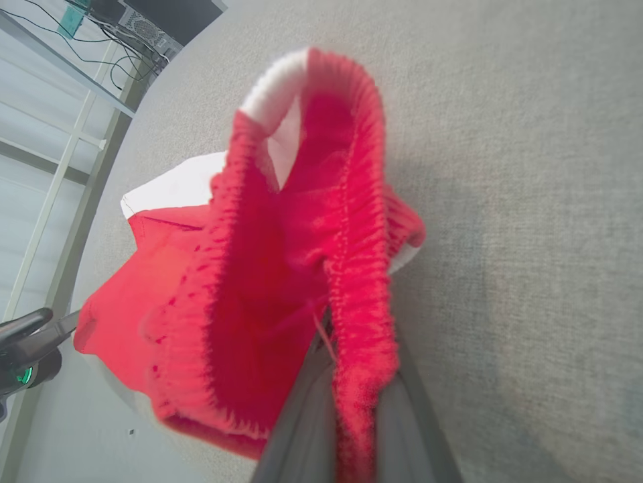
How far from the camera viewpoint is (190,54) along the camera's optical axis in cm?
45.8

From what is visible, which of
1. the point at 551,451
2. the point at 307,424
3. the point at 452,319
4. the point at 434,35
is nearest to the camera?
the point at 307,424

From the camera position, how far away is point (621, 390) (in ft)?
0.24

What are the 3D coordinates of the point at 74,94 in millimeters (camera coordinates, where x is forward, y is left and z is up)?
(2090, 1441, 856)

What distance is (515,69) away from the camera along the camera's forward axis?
0.12 metres

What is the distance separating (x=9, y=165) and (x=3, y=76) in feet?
1.49

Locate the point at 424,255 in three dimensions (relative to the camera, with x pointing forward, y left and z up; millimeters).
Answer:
(121, -39, -5)

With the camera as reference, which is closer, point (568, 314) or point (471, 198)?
point (568, 314)

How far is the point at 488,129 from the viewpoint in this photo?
0.388ft

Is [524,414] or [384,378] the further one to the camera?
[524,414]

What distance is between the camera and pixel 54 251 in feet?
6.77

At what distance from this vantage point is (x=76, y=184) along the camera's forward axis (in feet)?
7.00

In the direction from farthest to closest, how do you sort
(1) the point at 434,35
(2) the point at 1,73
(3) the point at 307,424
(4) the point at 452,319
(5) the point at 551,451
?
(2) the point at 1,73
(1) the point at 434,35
(4) the point at 452,319
(5) the point at 551,451
(3) the point at 307,424

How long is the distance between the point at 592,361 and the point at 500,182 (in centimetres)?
6.2

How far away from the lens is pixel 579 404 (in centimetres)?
7.9

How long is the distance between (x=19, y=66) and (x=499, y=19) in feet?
8.47

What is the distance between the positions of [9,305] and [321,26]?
2.46 meters

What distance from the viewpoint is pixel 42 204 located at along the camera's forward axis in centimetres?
201.5

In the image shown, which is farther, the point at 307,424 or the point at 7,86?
the point at 7,86

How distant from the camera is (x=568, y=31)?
0.11 m

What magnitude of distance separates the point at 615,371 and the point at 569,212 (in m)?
0.05

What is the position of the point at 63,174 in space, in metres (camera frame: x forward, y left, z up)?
(2.075, 1.502, 0.386)

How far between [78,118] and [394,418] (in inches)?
103.18
